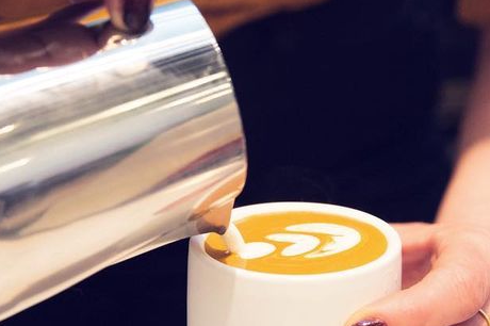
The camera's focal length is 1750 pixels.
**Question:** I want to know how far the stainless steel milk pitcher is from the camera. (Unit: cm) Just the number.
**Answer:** 55.3

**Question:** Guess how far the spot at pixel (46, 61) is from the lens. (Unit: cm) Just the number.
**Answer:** 56.3

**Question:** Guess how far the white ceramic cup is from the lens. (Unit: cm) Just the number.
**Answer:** 59.5

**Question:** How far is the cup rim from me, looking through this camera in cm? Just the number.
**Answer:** 59.4

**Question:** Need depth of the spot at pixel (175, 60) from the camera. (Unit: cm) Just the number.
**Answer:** 57.8

